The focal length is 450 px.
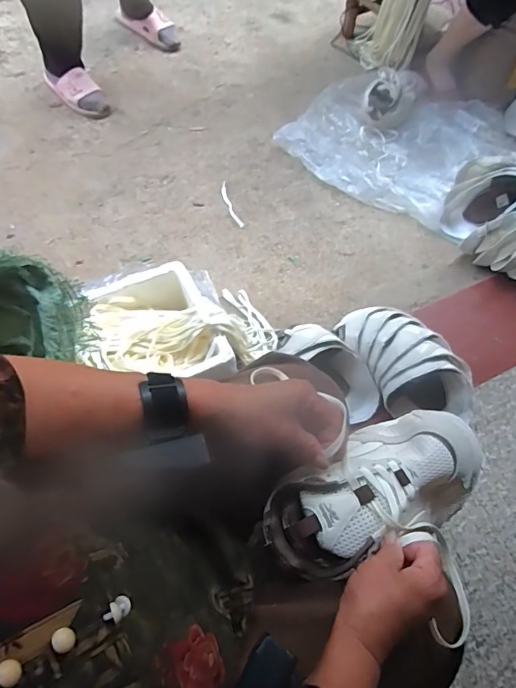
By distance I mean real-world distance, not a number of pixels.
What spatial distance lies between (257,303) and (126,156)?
613 mm

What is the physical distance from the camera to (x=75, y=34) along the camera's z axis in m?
1.376

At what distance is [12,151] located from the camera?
53.94 inches

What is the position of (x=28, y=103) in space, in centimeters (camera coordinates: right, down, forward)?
(-67.5, -70.5, 149.1)

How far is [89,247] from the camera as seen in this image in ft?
3.854

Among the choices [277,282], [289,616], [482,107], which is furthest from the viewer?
[482,107]

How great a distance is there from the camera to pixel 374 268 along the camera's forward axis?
1135mm

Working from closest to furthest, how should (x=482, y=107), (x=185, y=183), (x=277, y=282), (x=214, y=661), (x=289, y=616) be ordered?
(x=214, y=661)
(x=289, y=616)
(x=277, y=282)
(x=185, y=183)
(x=482, y=107)

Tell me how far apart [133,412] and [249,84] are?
1441 mm

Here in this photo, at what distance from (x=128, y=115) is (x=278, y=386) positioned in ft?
4.390

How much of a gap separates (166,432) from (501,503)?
77.4 cm

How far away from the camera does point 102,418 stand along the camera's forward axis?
1.203ft

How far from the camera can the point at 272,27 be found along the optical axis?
5.622 feet

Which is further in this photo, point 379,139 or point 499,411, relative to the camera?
point 379,139

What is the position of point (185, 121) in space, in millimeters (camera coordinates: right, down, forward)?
(-207, -644, 1428)

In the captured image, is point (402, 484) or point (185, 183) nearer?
point (402, 484)

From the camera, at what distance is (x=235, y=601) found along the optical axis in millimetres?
393

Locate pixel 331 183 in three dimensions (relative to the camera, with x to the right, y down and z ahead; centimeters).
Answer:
(20.5, -43.2, 127.5)

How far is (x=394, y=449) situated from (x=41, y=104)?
5.009 ft

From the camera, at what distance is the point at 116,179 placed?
51.18 inches

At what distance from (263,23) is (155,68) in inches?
17.72

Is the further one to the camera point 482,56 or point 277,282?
point 482,56

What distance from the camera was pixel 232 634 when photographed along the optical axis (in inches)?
14.50
